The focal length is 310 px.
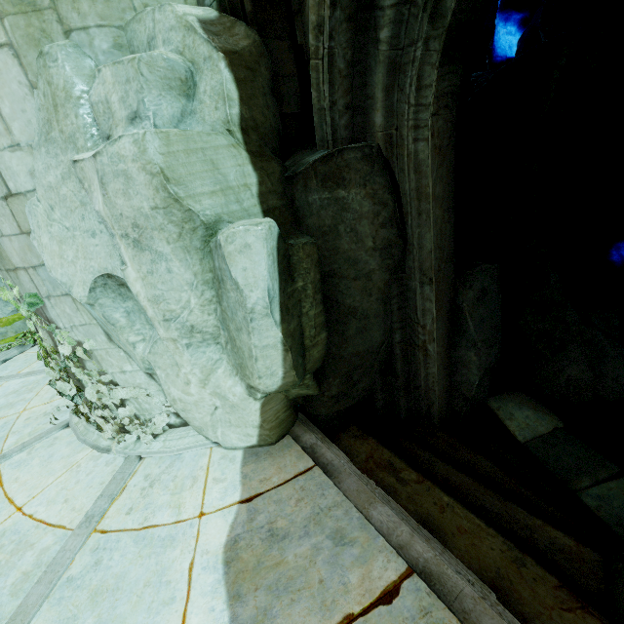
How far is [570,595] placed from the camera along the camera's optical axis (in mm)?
2441

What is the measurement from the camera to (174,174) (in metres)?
2.54

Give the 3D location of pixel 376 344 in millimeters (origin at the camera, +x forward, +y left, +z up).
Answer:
(4219, -877, -442)

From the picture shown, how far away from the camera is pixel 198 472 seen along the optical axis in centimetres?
407

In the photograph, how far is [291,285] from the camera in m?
3.17

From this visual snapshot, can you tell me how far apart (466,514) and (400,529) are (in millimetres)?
721

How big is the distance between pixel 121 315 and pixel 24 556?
9.46 feet

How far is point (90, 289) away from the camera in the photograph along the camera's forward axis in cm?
329

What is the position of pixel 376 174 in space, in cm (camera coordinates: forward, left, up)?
(319, -66, 141)

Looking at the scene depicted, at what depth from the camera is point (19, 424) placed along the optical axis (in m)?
5.86

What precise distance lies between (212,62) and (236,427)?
13.0 ft

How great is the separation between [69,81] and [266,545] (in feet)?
15.4

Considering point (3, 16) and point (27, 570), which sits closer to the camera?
point (3, 16)

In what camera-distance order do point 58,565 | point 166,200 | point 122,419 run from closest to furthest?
1. point 166,200
2. point 58,565
3. point 122,419

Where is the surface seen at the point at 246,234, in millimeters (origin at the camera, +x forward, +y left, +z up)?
(2631, 555, 654)

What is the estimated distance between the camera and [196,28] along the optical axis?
2.72 meters

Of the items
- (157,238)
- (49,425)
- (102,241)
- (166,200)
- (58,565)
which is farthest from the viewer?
(49,425)

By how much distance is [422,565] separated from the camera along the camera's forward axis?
2.68m

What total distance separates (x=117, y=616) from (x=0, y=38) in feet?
17.2

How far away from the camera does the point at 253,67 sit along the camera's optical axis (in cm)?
296

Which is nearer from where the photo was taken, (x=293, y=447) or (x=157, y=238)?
(x=157, y=238)

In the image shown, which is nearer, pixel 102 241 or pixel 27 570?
pixel 102 241

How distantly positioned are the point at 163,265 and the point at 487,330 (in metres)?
3.78
